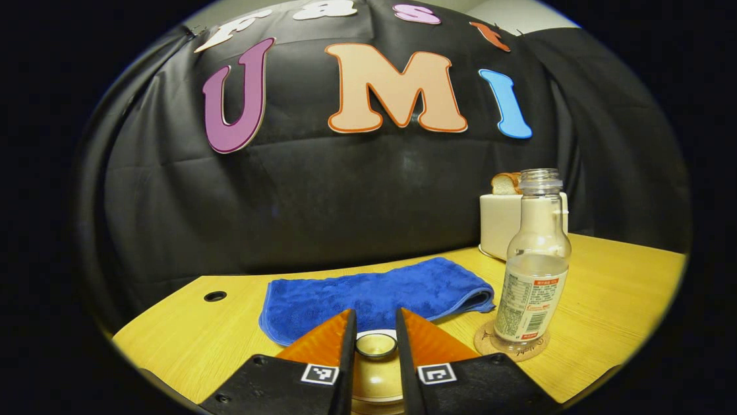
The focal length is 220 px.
For this image, is the camera closer to the spot at (521,326) or not, when compared with the folded blue towel near (378,292)? Return a boolean.
Answer:
True
Nearer to camera: the cream toaster near (501,223), or the spot at (501,90)?
Answer:
The cream toaster near (501,223).
Let me know whether the spot at (508,191) is farther from the camera than 88cm. Return a boolean.
Answer:
False
What depth does the camera see the spot at (341,74) at?
Answer:
Approximately 39.8cm.
